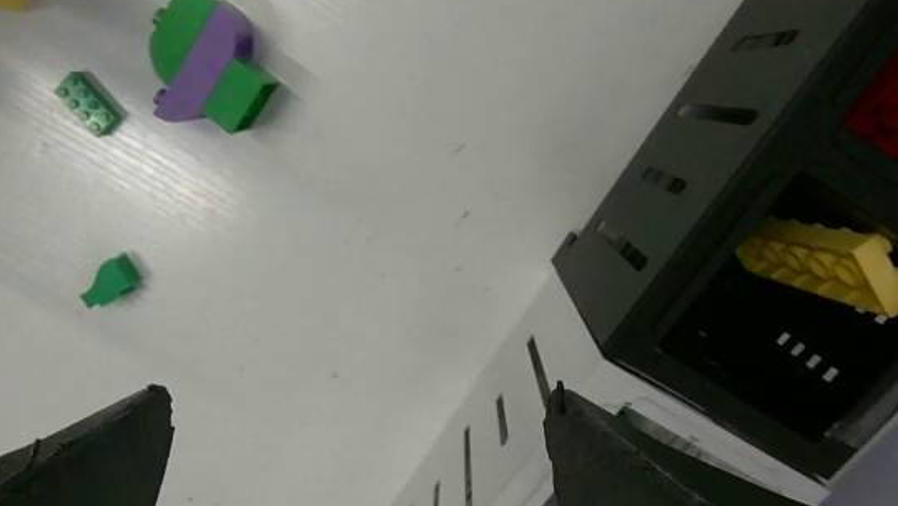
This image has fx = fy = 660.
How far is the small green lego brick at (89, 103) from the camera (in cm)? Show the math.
Physical size ≈ 3.4 cm
Opposite edges: (65, 79), (113, 127)
Apparent size = √((113 − 65)² + (127 − 79)²) = 68 px
Depth = focal length × physical size ÷ apparent size = 660 × 3.4 ÷ 68 = 33.0 cm
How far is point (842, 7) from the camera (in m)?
0.210
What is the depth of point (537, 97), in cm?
33.5
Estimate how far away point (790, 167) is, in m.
0.214
